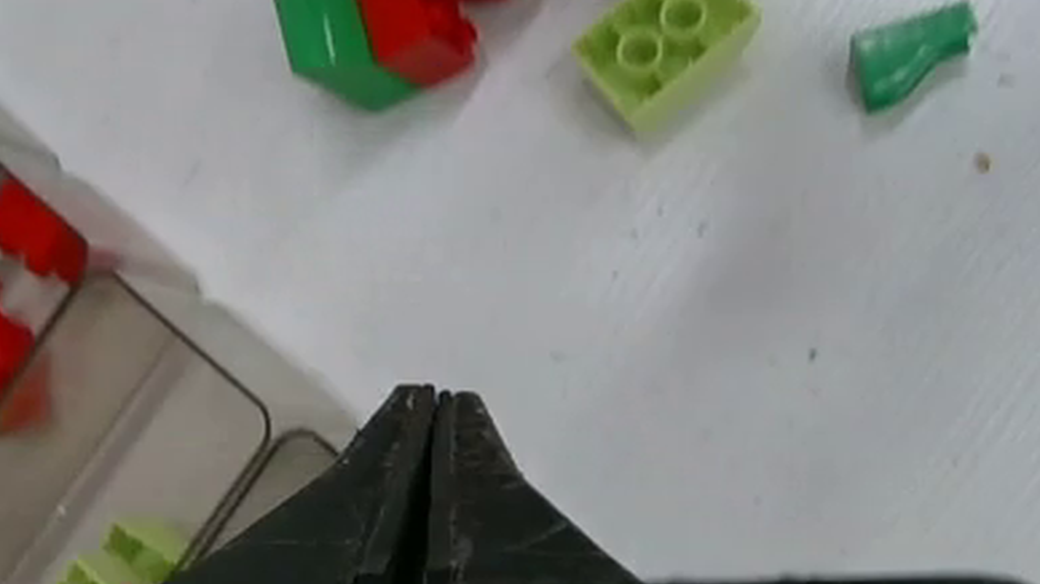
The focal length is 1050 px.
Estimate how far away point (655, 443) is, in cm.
30.5
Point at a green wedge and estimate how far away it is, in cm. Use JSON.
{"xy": [912, 54], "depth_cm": 29.0}
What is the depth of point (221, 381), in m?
0.351
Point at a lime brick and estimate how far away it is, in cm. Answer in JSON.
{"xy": [668, 41], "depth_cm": 30.2}
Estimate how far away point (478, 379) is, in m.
0.324
